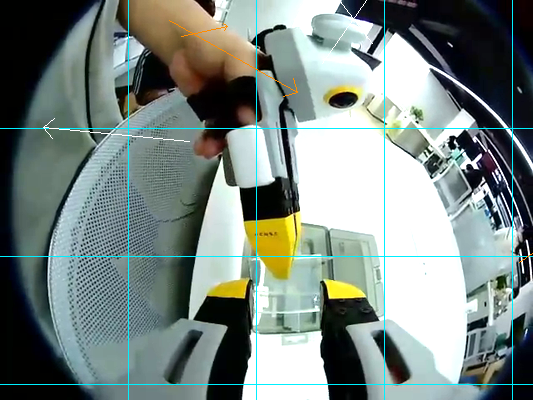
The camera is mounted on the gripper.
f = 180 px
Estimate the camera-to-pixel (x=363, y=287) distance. 27.2 cm
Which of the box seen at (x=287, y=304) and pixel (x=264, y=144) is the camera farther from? The box seen at (x=287, y=304)
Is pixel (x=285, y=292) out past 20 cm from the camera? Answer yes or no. No
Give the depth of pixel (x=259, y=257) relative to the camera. 10.4 cm
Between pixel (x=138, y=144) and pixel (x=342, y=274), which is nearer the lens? Pixel (x=138, y=144)
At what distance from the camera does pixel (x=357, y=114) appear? 314.0 cm
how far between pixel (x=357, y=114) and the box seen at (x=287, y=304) 394.6 cm
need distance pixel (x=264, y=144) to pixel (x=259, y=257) 6.5 cm
